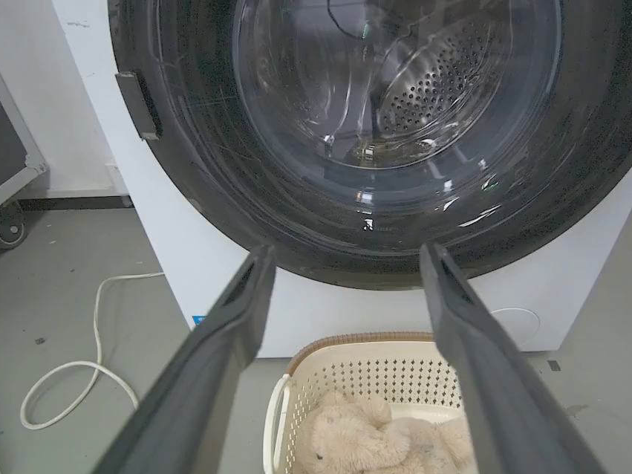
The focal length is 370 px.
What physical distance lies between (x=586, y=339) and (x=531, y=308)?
8.54 inches

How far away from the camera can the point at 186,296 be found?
54.2 centimetres

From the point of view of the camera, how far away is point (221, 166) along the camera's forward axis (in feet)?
1.25

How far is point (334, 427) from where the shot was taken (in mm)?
427

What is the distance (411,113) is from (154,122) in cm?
26.3

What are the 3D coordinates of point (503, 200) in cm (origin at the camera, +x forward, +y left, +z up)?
(36.4, -19.9, 3.8)

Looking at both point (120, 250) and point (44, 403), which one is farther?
point (120, 250)

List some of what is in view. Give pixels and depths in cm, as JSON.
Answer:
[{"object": "small black block", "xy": [137, 115], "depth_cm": 34.4}, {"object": "perforated steel drum", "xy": [434, 88], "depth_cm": 38.3}]

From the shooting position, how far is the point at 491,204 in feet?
1.22

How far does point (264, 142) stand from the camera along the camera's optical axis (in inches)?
15.96

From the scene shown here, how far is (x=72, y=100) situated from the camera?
3.171 ft

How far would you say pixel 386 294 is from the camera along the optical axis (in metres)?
0.51

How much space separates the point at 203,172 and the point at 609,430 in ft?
2.18

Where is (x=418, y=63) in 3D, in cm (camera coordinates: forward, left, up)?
(37.0, -10.7, 18.3)

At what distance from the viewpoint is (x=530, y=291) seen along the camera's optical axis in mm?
485

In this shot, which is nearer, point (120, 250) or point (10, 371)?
point (10, 371)

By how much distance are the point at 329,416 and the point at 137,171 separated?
0.37 meters

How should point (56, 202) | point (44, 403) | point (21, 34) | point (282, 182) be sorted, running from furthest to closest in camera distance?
point (56, 202)
point (21, 34)
point (44, 403)
point (282, 182)
